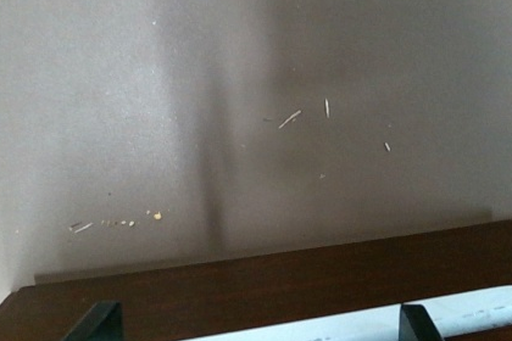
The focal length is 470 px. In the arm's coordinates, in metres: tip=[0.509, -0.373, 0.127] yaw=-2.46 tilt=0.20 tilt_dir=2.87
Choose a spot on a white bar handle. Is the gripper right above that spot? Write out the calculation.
White bar handle: pixel (323, 337)
Going straight down, the gripper lands at: (247, 183)
Gap right in the picture: about 0.021 m
Gap up in the picture: about -0.008 m
Picture right, in the arm's axes = (cos(yaw), sin(yaw)) = (cos(-2.46), sin(-2.46)) = (-0.777, -0.630)
Picture up, in the arm's axes = (-sin(yaw), cos(yaw)) = (0.630, -0.777)
Move = gap right * picture right + gap up * picture up = 0.021 * (-0.777, -0.630) + (-0.008) * (0.630, -0.777) = (-0.021, -0.007) m
New position = tip + move = (0.509, -0.373) + (-0.021, -0.007) = (0.488, -0.380) m
Distance to move = sqrt((-0.021)^2 + (-0.007)^2) = 0.022 m
Lined up (within 0.02 m)? 0.022 >= 0.02, so no
